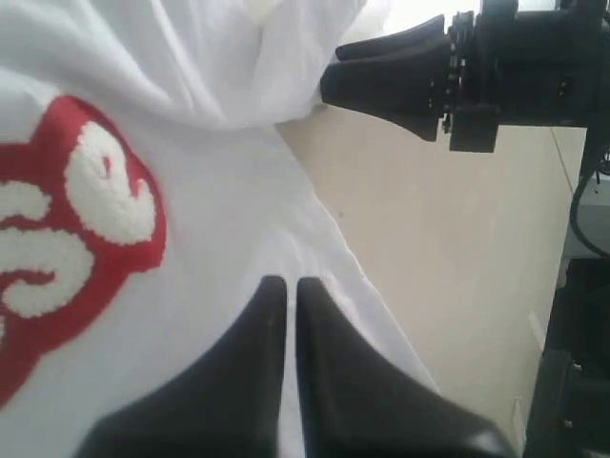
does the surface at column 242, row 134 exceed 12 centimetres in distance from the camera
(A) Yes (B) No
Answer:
(A) Yes
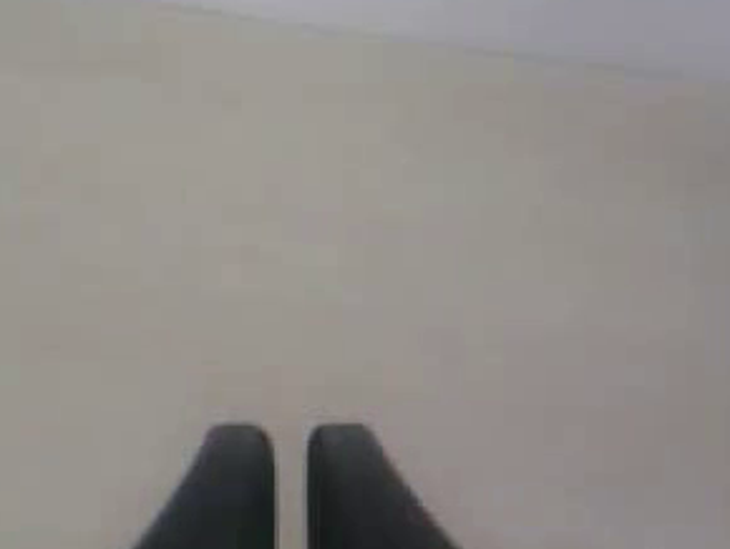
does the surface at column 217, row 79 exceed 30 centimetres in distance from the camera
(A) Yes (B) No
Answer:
(A) Yes
